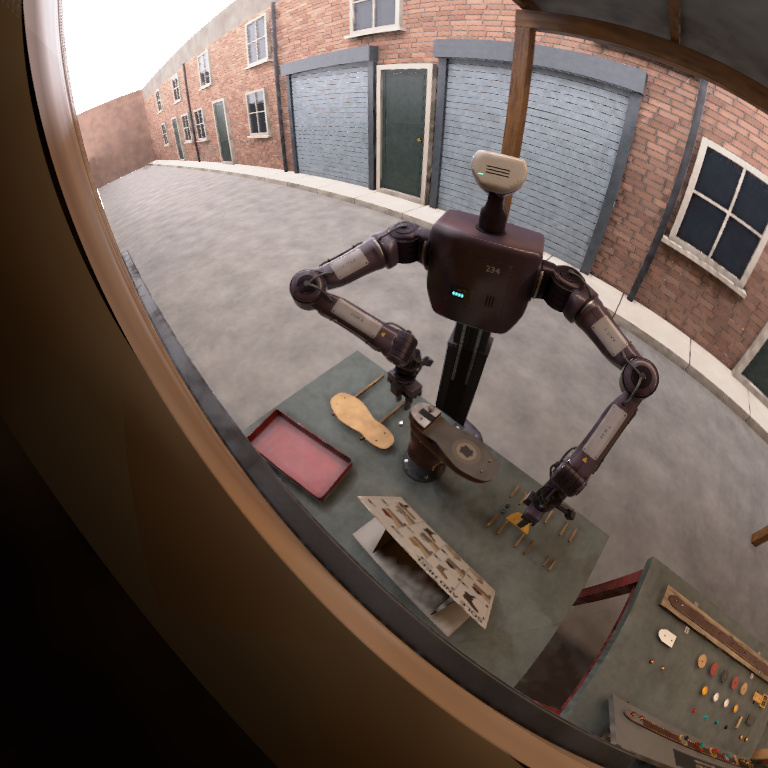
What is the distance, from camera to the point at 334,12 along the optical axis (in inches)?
111.37

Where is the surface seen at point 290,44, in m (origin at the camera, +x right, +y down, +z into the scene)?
(-1.764, -6.404, 3.722)

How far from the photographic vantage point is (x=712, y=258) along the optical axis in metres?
1.995

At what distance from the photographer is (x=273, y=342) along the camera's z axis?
2580mm

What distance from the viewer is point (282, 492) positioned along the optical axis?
0.463 feet

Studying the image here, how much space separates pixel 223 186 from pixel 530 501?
834.0 centimetres

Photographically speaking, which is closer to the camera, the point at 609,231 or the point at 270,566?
the point at 270,566

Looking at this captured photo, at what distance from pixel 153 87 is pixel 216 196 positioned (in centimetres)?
1325.5

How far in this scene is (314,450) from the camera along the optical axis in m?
1.109

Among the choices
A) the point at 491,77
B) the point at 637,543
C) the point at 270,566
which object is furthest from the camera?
the point at 491,77

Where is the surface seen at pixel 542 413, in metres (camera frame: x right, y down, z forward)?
(1.111, 0.207, 2.142)

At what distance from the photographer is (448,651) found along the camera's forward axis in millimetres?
97

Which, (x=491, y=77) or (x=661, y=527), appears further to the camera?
(x=491, y=77)

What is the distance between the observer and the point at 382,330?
824 mm

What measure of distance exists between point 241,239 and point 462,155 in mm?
3144

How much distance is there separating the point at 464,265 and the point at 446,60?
13.531 feet

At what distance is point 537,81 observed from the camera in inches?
87.49

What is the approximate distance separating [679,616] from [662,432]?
2009mm

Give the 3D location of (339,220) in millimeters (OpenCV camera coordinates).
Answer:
(-621, -2282, 4228)

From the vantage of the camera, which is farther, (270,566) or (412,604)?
(412,604)

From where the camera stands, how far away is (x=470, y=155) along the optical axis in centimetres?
342.7

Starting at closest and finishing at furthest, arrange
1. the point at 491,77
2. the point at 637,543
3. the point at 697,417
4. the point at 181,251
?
the point at 637,543 → the point at 697,417 → the point at 491,77 → the point at 181,251

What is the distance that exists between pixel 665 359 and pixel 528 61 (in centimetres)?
298.5
